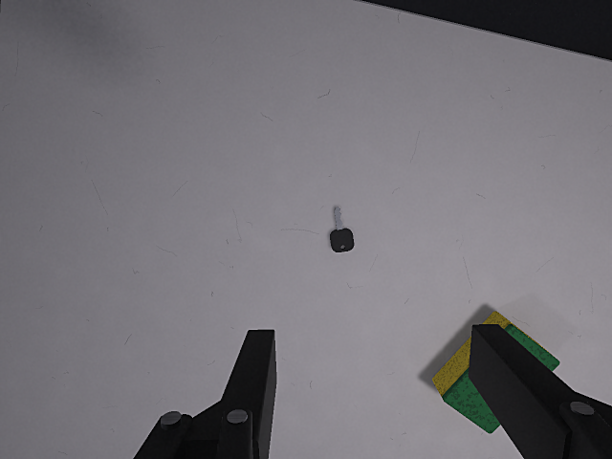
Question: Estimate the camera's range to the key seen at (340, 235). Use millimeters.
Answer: I'd say 371mm.

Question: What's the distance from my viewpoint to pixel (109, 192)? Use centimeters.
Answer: Somewhere near 36.4cm.

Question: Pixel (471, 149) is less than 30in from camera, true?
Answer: Yep

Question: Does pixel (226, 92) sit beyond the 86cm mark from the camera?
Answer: Nope

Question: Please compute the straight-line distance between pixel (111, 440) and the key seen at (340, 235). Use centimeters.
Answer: Roughly 32.1cm.

